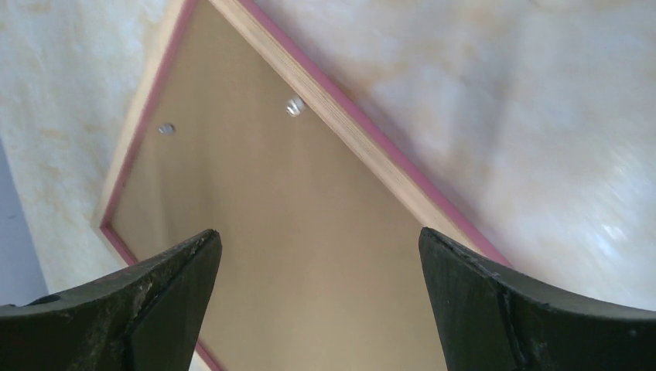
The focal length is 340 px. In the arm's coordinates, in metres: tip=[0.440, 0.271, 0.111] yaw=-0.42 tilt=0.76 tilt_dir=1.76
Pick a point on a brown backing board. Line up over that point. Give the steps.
Brown backing board: at (319, 305)
Where the gripper would land: (385, 188)
Error right in the picture ~ -0.054 m
Error up in the picture ~ -0.113 m
Picture right, in the arm's axes = (cos(yaw), sin(yaw)) = (cos(-0.42), sin(-0.42)) = (0.913, -0.408)
Picture up, in the arm's axes = (-sin(yaw), cos(yaw)) = (0.408, 0.913)
Move = error right * picture right + error up * picture up = -0.054 * (0.913, -0.408) + (-0.113) * (0.408, 0.913) = (-0.095, -0.081) m
New position = tip + move = (0.440, 0.271) + (-0.095, -0.081) = (0.345, 0.190) m
Length of the move = sqrt((-0.095)**2 + (-0.081)**2) = 0.125 m
Lined up before moving (within 0.02 m)? 0.125 >= 0.02, so no
